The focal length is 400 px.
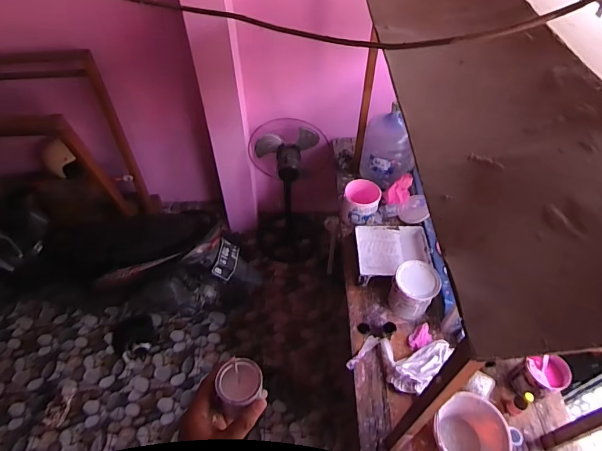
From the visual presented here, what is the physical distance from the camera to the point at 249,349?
2.496 meters

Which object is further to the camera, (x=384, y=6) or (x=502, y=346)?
(x=384, y=6)

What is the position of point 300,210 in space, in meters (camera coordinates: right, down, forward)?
(-0.006, -0.094, 2.537)

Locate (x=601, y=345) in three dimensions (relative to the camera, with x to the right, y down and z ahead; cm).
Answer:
(40.8, 16.3, 53.9)

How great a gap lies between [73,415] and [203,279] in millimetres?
1058

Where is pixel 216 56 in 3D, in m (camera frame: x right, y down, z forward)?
(-0.427, -0.855, 2.010)

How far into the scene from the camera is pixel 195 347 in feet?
8.276

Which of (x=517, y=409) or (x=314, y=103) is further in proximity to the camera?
(x=314, y=103)

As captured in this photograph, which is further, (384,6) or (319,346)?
(319,346)

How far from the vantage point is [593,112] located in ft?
2.548

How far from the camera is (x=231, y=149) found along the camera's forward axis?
245.6cm

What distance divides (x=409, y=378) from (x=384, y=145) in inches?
45.67

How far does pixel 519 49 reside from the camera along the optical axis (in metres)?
0.937

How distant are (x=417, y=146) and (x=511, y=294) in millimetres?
377

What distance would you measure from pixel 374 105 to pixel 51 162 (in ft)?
6.403

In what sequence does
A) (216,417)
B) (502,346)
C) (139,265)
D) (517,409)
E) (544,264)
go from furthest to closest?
(139,265) → (517,409) → (544,264) → (502,346) → (216,417)

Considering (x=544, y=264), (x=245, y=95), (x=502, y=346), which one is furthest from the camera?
(x=245, y=95)

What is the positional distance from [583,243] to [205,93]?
1965 mm

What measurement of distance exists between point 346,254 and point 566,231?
1317 millimetres

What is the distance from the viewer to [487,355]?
569 mm

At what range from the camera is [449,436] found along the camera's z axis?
4.757 feet

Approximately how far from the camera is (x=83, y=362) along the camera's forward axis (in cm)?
250.1

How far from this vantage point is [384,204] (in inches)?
84.69
